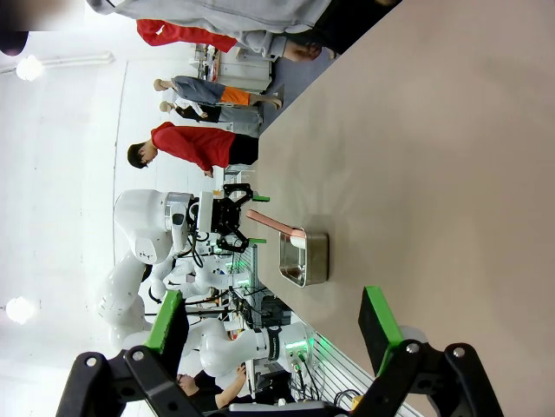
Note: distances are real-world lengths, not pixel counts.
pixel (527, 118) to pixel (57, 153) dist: 197.7 in
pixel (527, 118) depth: 8.7 in
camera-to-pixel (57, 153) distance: 148.5 in
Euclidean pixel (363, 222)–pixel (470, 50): 12.7 in
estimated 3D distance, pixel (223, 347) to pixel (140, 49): 186.9 in
